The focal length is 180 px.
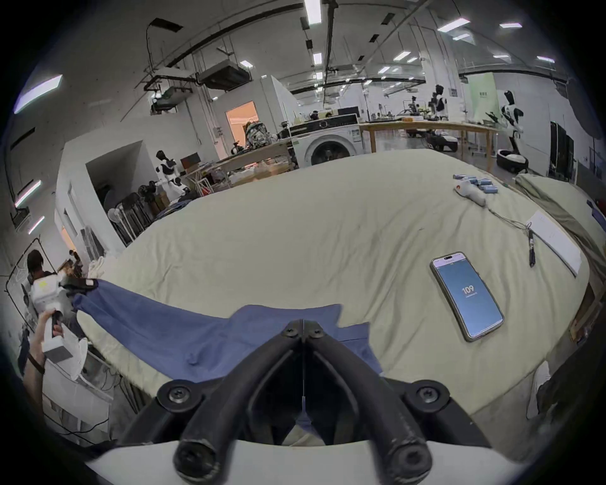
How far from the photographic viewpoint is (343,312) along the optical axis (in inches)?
9.63

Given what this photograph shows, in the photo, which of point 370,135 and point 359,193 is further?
point 370,135

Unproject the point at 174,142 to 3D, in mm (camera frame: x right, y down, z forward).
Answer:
(-4085, -3185, 4170)

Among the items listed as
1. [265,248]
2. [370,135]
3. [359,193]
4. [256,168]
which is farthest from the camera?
[256,168]

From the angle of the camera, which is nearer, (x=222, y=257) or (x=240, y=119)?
(x=222, y=257)

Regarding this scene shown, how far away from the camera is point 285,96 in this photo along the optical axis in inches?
225.49

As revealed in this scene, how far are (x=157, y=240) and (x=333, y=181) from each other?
879mm

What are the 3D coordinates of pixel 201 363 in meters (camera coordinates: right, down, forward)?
(-0.155, 0.185, 0.205)

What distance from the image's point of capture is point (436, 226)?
31.8 cm

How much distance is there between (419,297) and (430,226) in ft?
0.614

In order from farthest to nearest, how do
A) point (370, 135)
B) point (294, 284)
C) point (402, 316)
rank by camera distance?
point (370, 135), point (294, 284), point (402, 316)

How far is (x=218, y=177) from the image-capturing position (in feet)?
17.848

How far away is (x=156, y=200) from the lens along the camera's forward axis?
12.120 feet

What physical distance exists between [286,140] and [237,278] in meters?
1.462

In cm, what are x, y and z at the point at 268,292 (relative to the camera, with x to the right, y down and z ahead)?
(-6.2, 9.0, 31.1)

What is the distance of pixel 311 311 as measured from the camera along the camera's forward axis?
25.8cm

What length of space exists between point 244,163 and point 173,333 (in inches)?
67.73

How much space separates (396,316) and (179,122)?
23.689ft

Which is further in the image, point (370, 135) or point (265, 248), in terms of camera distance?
point (370, 135)

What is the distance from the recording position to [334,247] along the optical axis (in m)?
0.365

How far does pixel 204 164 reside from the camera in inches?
194.29

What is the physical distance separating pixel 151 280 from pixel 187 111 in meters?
6.970

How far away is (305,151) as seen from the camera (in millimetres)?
1436
